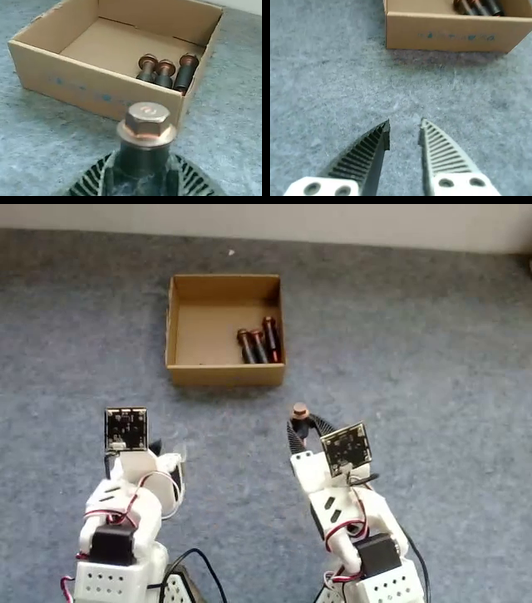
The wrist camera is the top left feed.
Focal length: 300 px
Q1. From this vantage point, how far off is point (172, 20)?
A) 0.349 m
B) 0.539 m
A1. A

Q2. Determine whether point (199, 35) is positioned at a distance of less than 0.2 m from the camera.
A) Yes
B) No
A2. B

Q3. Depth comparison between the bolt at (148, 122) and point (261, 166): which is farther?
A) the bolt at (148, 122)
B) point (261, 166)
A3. B

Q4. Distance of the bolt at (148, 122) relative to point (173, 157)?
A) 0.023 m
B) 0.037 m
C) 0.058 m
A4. A

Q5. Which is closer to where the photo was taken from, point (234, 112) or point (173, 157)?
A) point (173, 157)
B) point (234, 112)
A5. A

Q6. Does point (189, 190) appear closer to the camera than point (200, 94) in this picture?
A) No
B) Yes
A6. B

